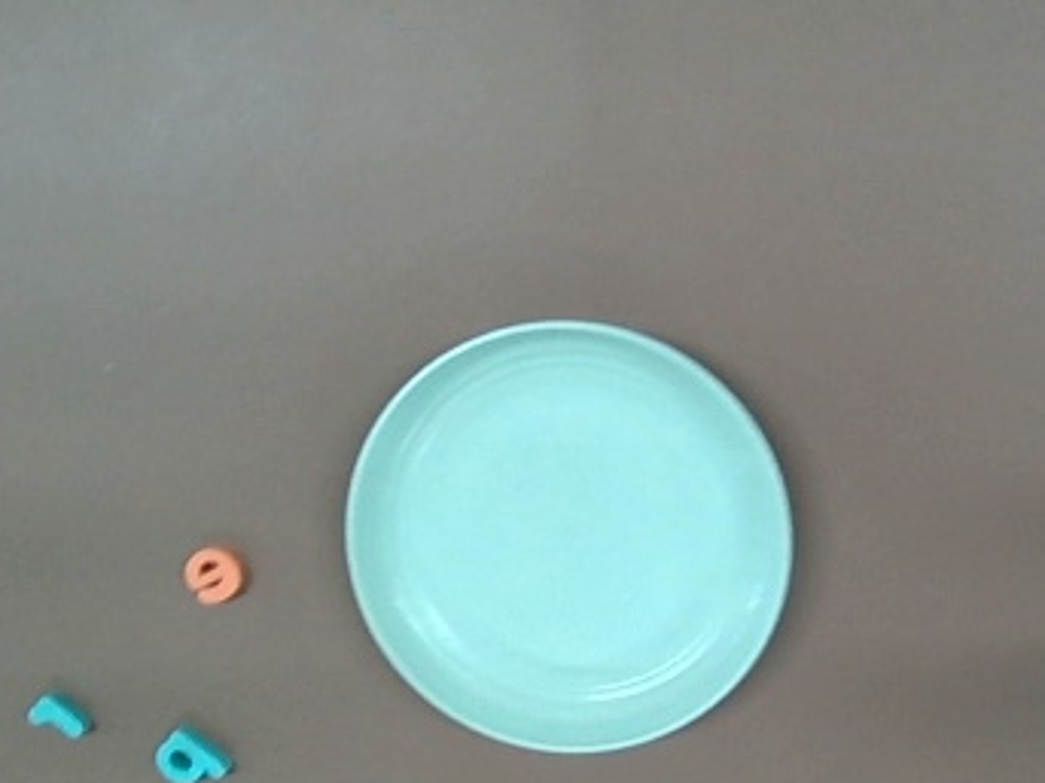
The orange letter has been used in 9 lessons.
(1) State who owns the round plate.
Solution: Can't tell from the photo
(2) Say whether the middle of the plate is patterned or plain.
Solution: Plain
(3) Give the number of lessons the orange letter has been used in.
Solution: 9 lessons
(4) Is the green plate @ <571, 540> more than 37 cm wide, edge to edge? Reply YES or NO.
Solution: NO
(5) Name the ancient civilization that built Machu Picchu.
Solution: The Inca
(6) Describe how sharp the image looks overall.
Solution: Slightly soft and blurry
